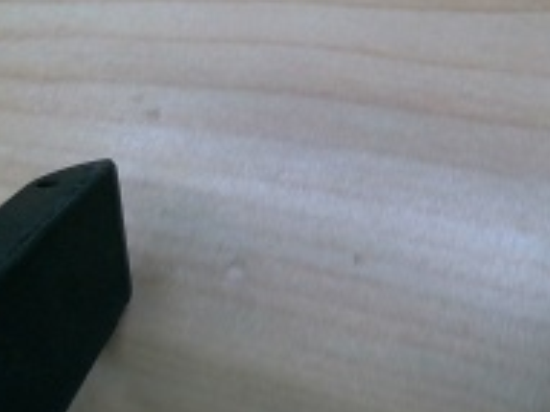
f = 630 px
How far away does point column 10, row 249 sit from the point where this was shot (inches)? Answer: 2.7 inches.
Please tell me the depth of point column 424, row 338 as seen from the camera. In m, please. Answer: 0.096 meters.
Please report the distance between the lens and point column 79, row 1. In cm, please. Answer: 13.0 centimeters.
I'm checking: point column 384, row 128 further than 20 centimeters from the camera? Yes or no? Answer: No.
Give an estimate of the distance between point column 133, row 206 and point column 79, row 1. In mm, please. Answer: 49 millimeters.
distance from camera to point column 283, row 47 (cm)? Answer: 12.1 centimeters.
